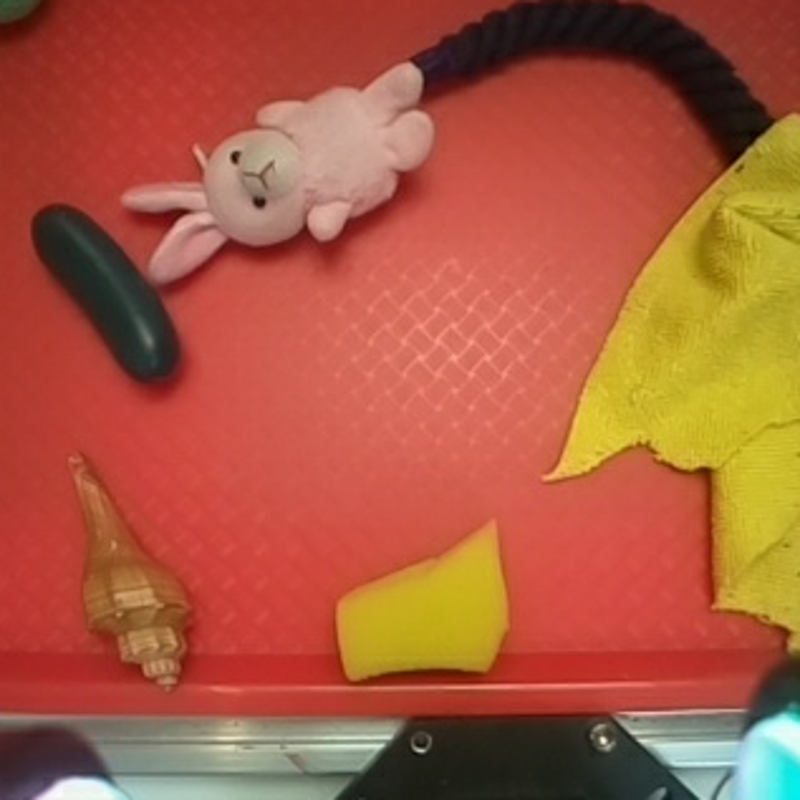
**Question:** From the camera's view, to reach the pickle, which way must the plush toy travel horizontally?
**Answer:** left

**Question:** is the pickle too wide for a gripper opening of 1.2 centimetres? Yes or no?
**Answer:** Yes

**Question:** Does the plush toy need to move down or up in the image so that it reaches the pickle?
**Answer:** down

